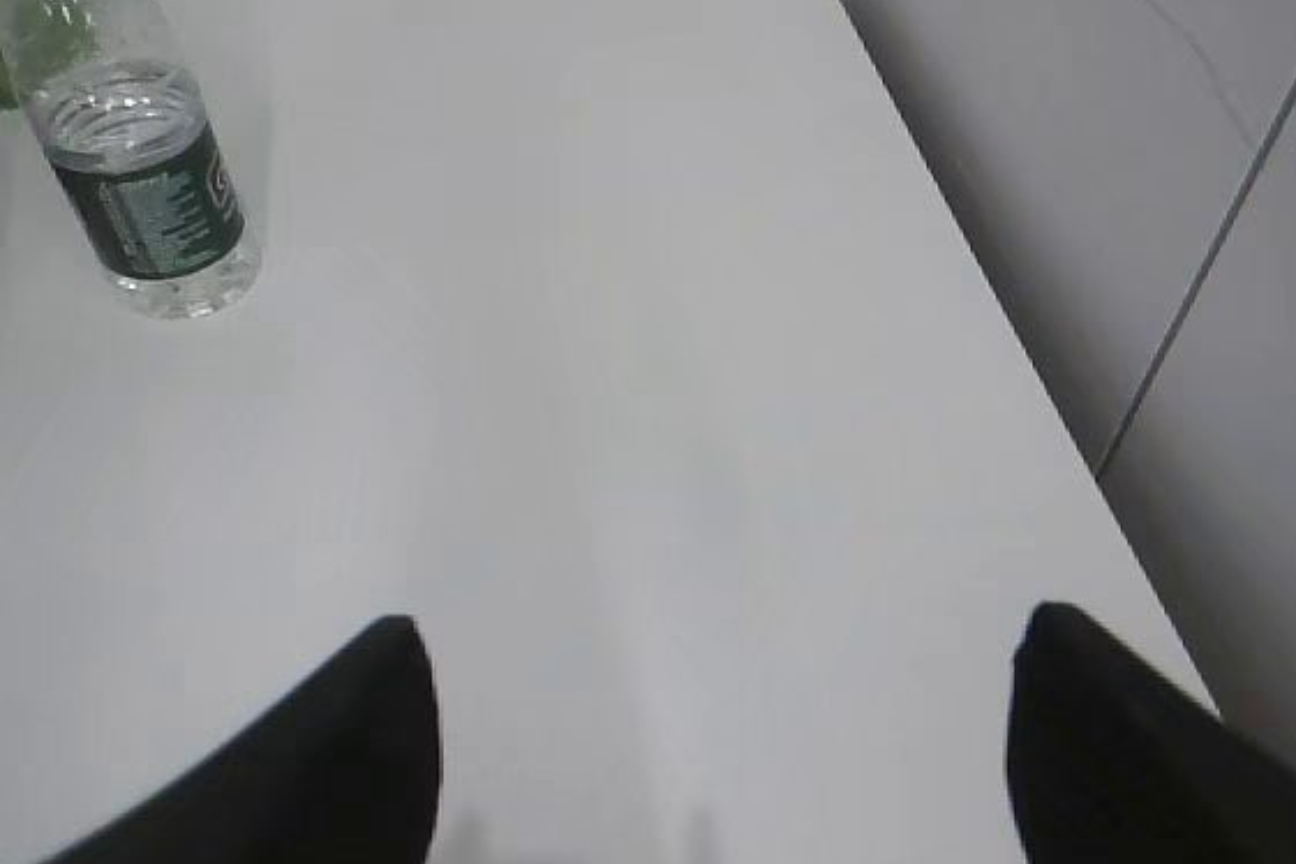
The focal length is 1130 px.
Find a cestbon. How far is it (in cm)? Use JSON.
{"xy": [146, 172], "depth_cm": 40.8}
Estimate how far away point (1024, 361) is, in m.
0.472
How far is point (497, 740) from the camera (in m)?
0.358
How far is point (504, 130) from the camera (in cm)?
54.0
